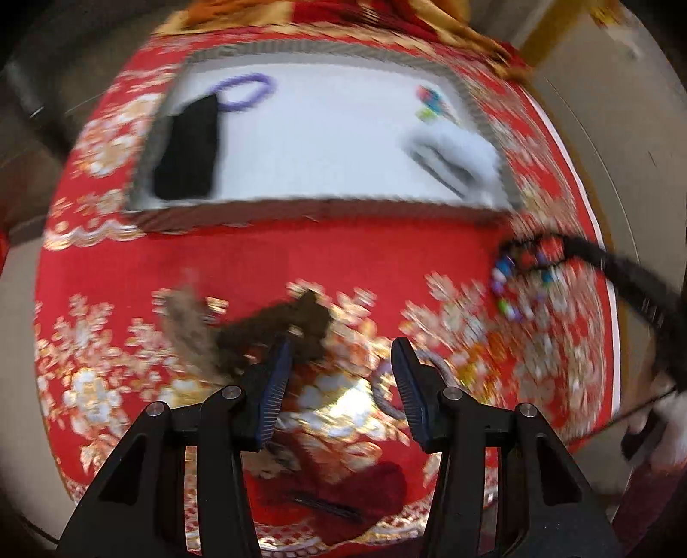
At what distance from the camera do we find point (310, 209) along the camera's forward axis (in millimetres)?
172

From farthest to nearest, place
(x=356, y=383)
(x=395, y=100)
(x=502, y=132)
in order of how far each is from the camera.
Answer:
(x=502, y=132) → (x=395, y=100) → (x=356, y=383)

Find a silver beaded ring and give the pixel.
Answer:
[386, 386]

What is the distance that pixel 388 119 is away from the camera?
23.2 centimetres

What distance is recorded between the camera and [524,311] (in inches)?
8.30

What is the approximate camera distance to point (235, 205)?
0.153 m

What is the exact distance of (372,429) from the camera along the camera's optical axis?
0.545 feet

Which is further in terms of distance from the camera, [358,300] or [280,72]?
[280,72]

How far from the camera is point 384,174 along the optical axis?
8.39 inches

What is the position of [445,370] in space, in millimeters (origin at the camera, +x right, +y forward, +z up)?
(81, 185, -69)

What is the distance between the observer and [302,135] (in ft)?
0.686

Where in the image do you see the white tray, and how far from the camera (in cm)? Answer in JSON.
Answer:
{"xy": [300, 205], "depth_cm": 16.4}

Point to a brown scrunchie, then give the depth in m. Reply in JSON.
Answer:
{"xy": [296, 327], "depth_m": 0.155}

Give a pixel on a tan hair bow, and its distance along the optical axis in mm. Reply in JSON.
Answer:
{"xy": [189, 330], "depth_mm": 131}

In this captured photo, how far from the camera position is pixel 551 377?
20.1 centimetres

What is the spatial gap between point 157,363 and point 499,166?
34.7cm

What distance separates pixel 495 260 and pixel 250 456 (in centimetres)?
24.8

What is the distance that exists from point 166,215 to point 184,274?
0.045 meters

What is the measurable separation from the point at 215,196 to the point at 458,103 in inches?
11.73

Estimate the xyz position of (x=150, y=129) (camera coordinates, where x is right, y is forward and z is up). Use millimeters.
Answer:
(-159, 153, 127)

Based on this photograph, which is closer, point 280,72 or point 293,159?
point 293,159
